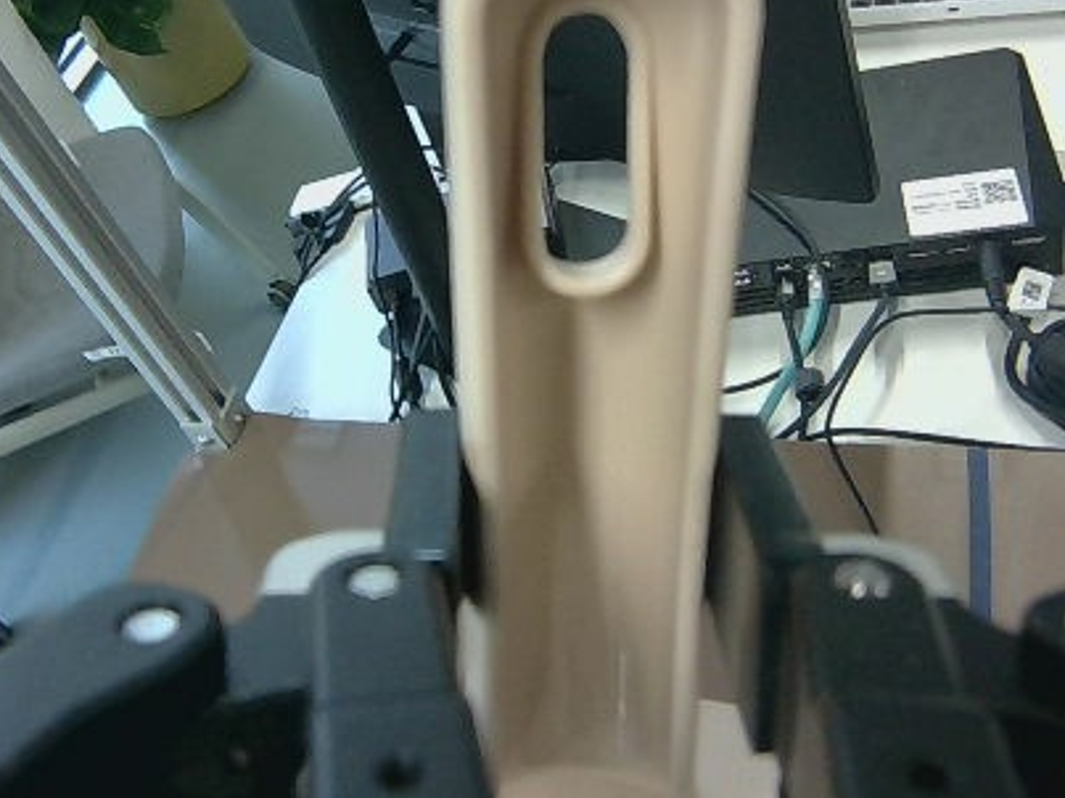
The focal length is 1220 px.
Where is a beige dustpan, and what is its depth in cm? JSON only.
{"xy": [593, 360], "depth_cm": 15.2}
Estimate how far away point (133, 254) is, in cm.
76.2
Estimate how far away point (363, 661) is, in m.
0.099
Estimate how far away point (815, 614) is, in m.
0.105
